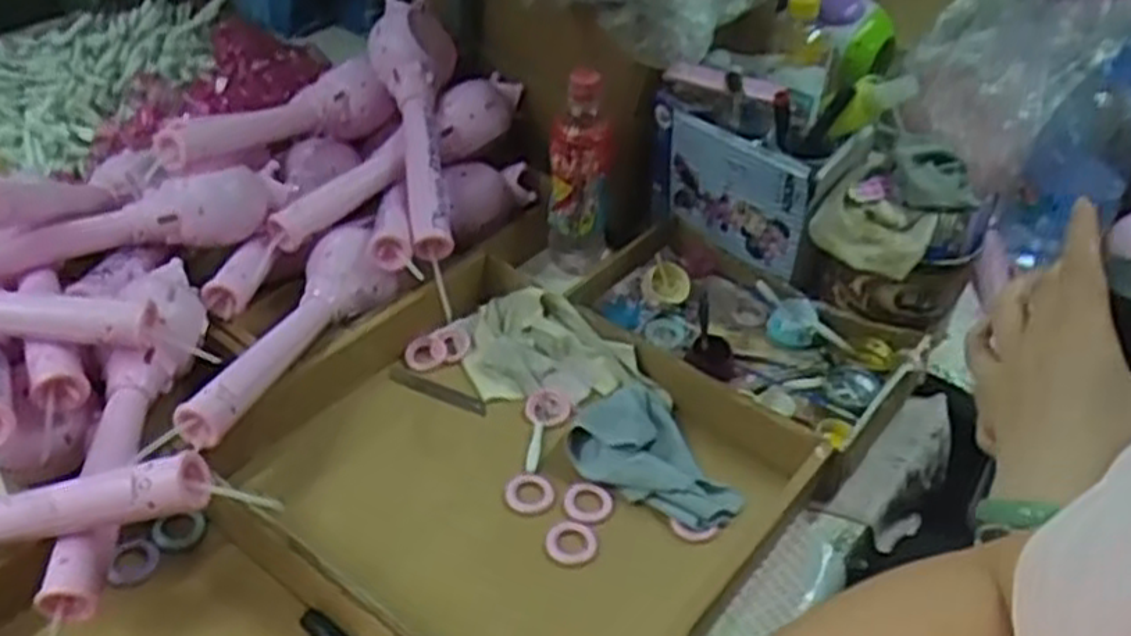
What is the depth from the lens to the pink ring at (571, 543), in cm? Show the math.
Edge pixels: (544, 543), (598, 543)
Physical size across the line of sight ≈ 4.1 cm
Apparent size = 598 − 544 = 54 px
Focal length ≈ 960 px
Distance from the camera = focal length × physical size / apparent size = 960 × 4.1 / 54 = 72.9 cm
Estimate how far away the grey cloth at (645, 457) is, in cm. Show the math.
Edge pixels: (596, 399), (702, 531)
Physical size across the line of sight ≈ 13.8 cm
Apparent size = √((702 − 596)² + (531 − 399)²) = 169 px
Distance from the camera = focal length × physical size / apparent size = 960 × 13.8 / 169 = 78.4 cm
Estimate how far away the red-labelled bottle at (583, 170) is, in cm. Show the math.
Edge pixels: (581, 68), (577, 274)
Physical size across the line of sight ≈ 19.9 cm
Apparent size = √((581 − 577)² + (274 − 68)²) = 206 px
Distance from the camera = focal length × physical size / apparent size = 960 × 19.9 / 206 = 92.7 cm
